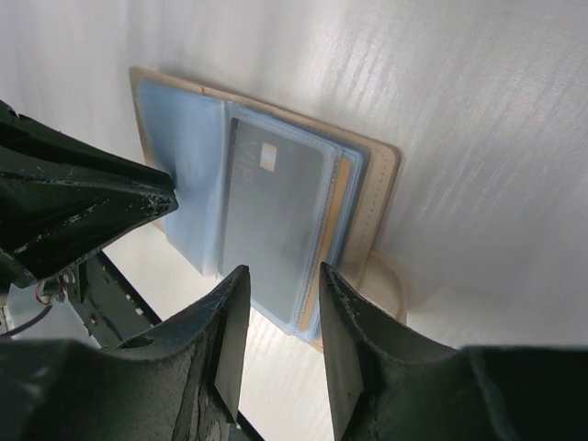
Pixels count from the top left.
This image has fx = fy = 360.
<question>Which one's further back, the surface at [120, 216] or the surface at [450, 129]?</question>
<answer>surface at [120, 216]</answer>
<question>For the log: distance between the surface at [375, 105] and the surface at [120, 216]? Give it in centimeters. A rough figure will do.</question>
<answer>14</answer>
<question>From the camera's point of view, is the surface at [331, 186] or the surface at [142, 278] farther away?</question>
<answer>surface at [142, 278]</answer>
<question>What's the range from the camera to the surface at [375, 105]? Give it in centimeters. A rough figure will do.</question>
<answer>13</answer>
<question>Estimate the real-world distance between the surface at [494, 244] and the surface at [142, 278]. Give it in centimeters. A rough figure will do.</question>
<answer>26</answer>
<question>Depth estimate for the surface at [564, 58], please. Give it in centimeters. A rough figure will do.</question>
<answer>9</answer>
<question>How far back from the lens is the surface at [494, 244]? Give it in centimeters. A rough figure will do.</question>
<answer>11</answer>
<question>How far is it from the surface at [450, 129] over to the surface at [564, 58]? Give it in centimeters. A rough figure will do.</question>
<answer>3</answer>
